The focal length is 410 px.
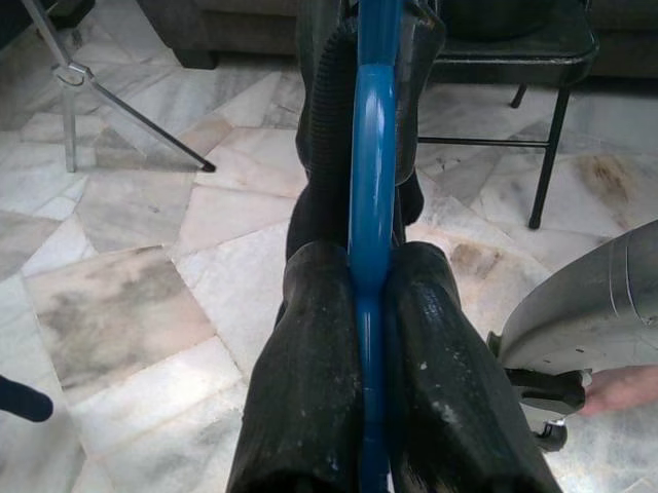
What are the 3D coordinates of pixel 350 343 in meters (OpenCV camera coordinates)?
(0.003, 0.015, 0.065)

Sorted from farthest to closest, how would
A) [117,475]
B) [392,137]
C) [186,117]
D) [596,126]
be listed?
[186,117], [596,126], [117,475], [392,137]

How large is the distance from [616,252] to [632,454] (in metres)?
0.561

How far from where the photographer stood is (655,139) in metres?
1.003

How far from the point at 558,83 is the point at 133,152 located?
41.14 inches

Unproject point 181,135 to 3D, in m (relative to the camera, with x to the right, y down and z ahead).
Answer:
(-0.426, -0.328, 1.169)

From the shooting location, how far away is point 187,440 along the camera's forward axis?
719mm

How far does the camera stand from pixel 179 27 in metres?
1.201

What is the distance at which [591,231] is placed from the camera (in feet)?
2.903

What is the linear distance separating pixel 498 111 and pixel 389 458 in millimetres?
1202

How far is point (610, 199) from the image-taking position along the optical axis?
92.2cm

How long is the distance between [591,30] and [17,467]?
1.206 metres

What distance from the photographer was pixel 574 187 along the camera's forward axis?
94.7cm

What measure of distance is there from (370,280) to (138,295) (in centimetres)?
91.7

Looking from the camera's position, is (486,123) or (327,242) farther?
(486,123)

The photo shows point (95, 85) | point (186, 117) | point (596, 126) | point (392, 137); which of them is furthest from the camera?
point (186, 117)

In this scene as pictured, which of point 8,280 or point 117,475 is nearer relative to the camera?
point 117,475

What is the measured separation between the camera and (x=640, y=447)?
64.7 cm

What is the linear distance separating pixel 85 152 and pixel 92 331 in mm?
583

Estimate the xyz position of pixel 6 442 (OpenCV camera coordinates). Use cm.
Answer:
(-58.7, 35.0, 73.9)

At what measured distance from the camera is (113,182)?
108.7cm

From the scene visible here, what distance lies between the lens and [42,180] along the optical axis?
3.663 feet
